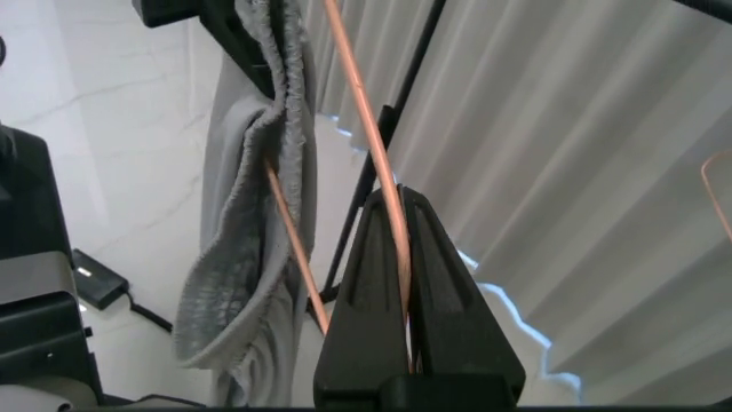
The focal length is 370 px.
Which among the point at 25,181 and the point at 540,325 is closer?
the point at 25,181

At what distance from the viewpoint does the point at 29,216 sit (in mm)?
377

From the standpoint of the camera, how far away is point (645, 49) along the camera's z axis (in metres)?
0.94

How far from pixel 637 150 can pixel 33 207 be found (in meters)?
1.29

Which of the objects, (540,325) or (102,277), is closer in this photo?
(102,277)

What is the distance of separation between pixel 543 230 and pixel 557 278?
172 mm

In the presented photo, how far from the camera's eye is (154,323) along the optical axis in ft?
3.51

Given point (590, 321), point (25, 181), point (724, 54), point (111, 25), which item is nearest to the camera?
point (25, 181)

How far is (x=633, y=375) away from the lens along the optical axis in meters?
1.11

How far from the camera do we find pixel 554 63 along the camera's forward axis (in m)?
1.15

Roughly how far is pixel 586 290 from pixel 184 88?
2.05m

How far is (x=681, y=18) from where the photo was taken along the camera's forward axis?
2.876 ft

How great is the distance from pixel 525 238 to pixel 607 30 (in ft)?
2.30

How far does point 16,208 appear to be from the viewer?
379mm

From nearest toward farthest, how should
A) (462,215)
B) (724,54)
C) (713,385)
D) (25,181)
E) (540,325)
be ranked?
(25,181), (724,54), (713,385), (540,325), (462,215)

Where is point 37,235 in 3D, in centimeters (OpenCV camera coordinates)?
(-32.6, 3.0, 36.6)

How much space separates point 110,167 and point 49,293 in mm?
1327

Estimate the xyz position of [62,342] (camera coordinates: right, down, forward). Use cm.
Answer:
(-26.8, 12.3, 32.6)

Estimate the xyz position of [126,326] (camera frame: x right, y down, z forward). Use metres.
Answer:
(-0.671, 0.347, 1.042)

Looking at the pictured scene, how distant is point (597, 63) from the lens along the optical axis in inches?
41.47

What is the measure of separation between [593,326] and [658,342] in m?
0.17

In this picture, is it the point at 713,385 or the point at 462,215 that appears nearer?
the point at 713,385

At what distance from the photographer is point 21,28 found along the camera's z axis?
1.93 metres
